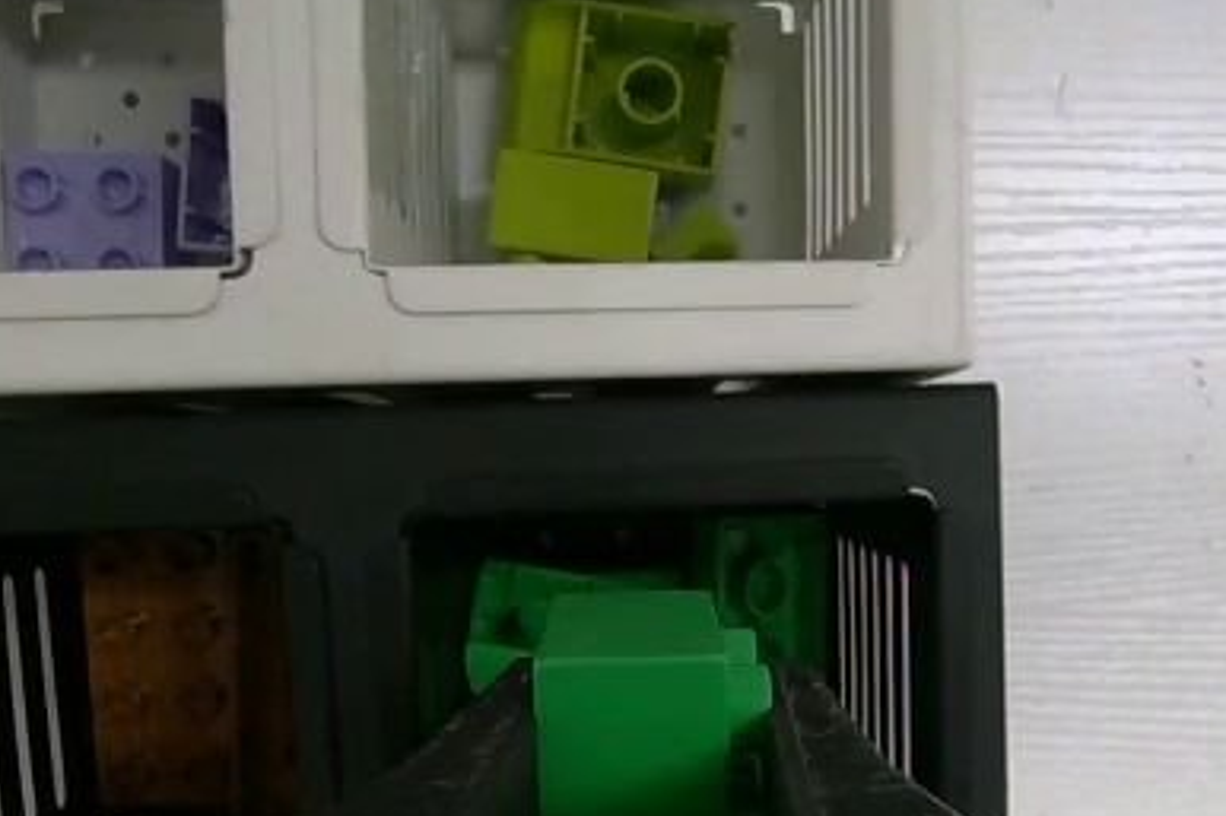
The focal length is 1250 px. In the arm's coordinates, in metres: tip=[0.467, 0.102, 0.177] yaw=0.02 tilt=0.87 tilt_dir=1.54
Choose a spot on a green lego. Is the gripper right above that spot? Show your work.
Green lego: at (636, 801)
Going straight down, the gripper lands at: (659, 683)
Error right in the image ≈ -0.002 m
Error up in the image ≈ -0.008 m
Image right, in the arm's axes = (cos(yaw), sin(yaw)) = (cos(0.02), sin(0.02)) = (1.000, 0.020)
Image up, in the arm's axes = (-sin(yaw), cos(yaw)) = (-0.020, 1.000)
Move = error right × image right + error up × image up = -0.002 × (1.000, 0.020) + (-0.008) × (-0.020, 1.000) = (-0.002, -0.008) m
Goal = tip + move = (0.467, 0.102) + (-0.002, -0.008) = (0.465, 0.094) m
Length of the move = √((-0.002)² + (-0.008)²) = 0.008 m
Lined up (within 0.02 m)? 0.008 < 0.02, so yes
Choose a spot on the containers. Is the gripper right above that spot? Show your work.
Containers: at (960, 601)
Going straight down, the gripper lands at: (659, 683)
Error right in the image ≈ 0.044 m
Error up in the image ≈ 0.008 m
Image right, in the arm's axes = (cos(yaw), sin(yaw)) = (cos(0.02), sin(0.02)) = (1.000, 0.020)
Image up, in the arm's axes = (-sin(yaw), cos(yaw)) = (-0.020, 1.000)
Move = error right × image right + error up × image up = 0.044 × (1.000, 0.020) + 0.008 × (-0.020, 1.000) = (0.044, 0.009) m
Goal = tip + move = (0.467, 0.102) + (0.044, 0.009) = (0.511, 0.111) m
Length of the move = √(0.044² + 0.009²) = 0.045 m
Lined up (within 0.02 m)? 0.045 ≥ 0.02, so no
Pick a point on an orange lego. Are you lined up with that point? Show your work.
Orange lego: at (176, 671)
Going straight down, the gripper lands at: (659, 683)
Error right in the image ≈ -0.103 m
Error up in the image ≈ -0.012 m
Image right, in the arm's axes = (cos(yaw), sin(yaw)) = (cos(0.02), sin(0.02)) = (1.000, 0.020)
Image up, in the arm's axes = (-sin(yaw), cos(yaw)) = (-0.020, 1.000)
Move = error right × image right + error up × image up = -0.103 × (1.000, 0.020) + (-0.012) × (-0.020, 1.000) = (-0.103, -0.014) m
Goal = tip + move = (0.467, 0.102) + (-0.103, -0.014) = (0.364, 0.088) m
Length of the move = √((-0.103)² + (-0.014)²) = 0.104 m
Lined up (within 0.02 m)? 0.104 ≥ 0.02, so no
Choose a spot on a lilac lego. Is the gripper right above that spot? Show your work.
Lilac lego: at (93, 204)
Going straight down, the gripper lands at: (659, 683)
Error right in the image ≈ -0.112 m
Error up in the image ≈ 0.085 m
Image right, in the arm's axes = (cos(yaw), sin(yaw)) = (cos(0.02), sin(0.02)) = (1.000, 0.020)
Image up, in the arm's axes = (-sin(yaw), cos(yaw)) = (-0.020, 1.000)
Move = error right × image right + error up × image up = -0.112 × (1.000, 0.020) + 0.085 × (-0.020, 1.000) = (-0.114, 0.083) m
Goal = tip + move = (0.467, 0.102) + (-0.114, 0.083) = (0.353, 0.185) m
Length of the move = √((-0.114)² + 0.083²) = 0.141 m
Lined up (within 0.02 m)? 0.141 ≥ 0.02, so no
